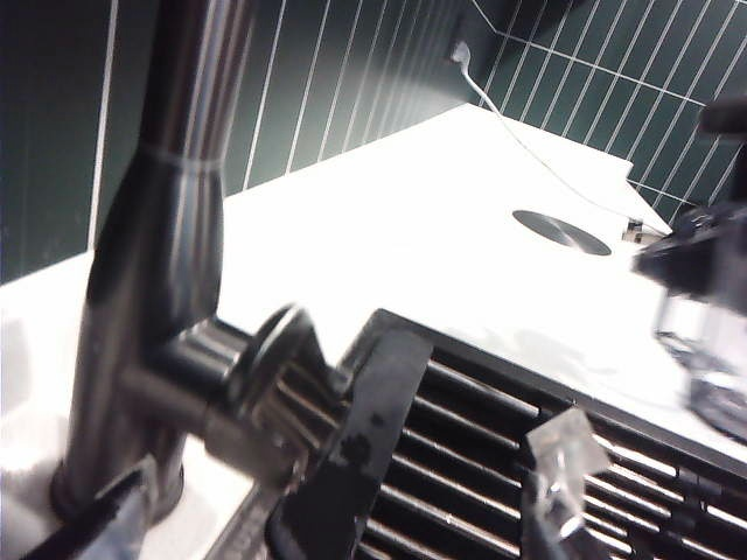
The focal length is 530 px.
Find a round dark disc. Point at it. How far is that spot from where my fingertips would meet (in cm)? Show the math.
Where the fingertips would meet: at (331, 493), depth ~ 9.5 cm
Round dark disc: at (560, 231), depth ~ 86.3 cm
Forward = object depth - fingertip depth = 86.3 - 9.5 = 76.8 cm
Right of the fingertips ~ 29.8 cm
Down from the fingertips ~ -11.9 cm
Straight-line distance = sqrt(forward**2 + right**2 + down**2) = sqrt(76.8**2 + 29.8**2 + (-11.9)**2) = 83.2 cm
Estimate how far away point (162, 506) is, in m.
0.21
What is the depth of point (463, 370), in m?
0.39
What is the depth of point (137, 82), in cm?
24.1
